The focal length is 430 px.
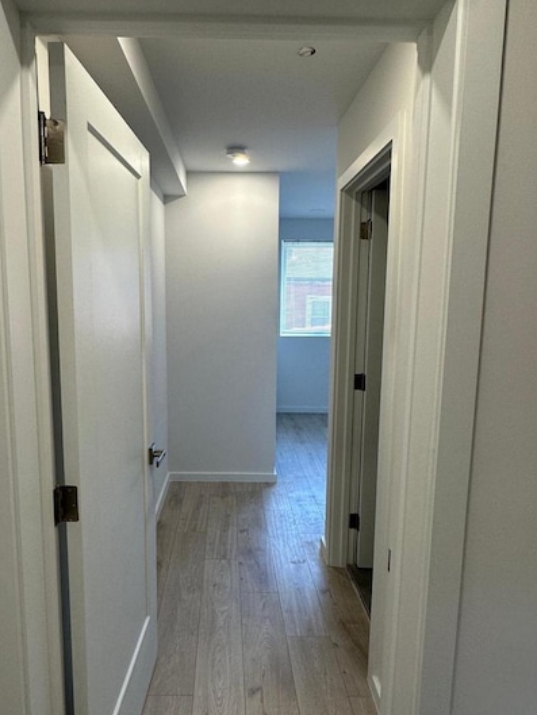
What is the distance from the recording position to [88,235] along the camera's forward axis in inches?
40.4

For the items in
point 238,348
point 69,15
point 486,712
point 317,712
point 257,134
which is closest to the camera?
point 69,15

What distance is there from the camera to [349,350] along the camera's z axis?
97.3 inches

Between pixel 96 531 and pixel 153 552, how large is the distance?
0.67 m

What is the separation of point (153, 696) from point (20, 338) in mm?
1624

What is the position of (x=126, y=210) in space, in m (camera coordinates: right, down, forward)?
(-0.46, -0.47, 1.34)

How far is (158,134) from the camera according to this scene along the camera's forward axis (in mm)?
2039

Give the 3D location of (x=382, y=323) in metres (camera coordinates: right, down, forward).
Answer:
(0.61, -0.19, 2.47)

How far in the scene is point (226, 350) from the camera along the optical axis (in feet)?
11.6

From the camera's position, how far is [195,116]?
225cm

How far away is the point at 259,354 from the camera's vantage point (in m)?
3.55

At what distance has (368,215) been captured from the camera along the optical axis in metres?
2.34

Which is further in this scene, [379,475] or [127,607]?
[379,475]

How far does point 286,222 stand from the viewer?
5730mm

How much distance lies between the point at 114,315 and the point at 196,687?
1539 mm

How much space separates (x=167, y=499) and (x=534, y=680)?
2764 mm

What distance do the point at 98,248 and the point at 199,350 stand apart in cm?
242

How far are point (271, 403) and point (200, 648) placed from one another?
1954mm

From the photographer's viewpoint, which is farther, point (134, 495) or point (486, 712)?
point (134, 495)

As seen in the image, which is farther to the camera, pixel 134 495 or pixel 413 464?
pixel 134 495

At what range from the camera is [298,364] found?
237 inches

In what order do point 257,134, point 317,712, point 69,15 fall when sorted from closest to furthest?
1. point 69,15
2. point 317,712
3. point 257,134

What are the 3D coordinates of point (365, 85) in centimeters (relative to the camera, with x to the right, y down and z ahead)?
(40, -117, 190)
